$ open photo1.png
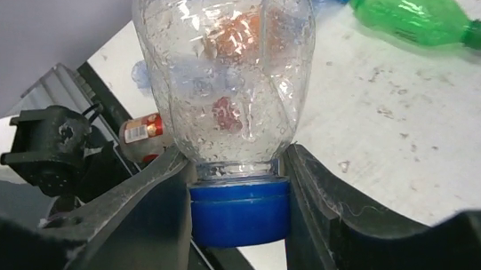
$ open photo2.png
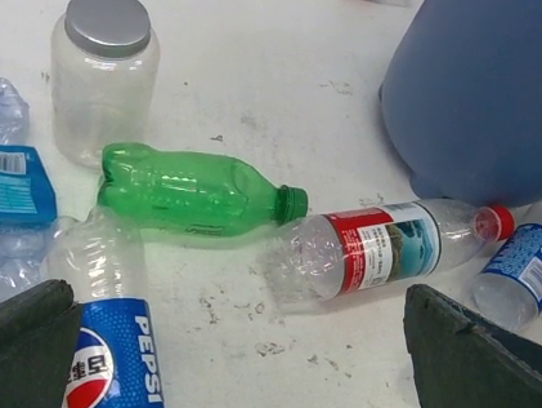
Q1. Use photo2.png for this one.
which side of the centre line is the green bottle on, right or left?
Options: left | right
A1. left

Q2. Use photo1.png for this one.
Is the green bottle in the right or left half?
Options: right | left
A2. right

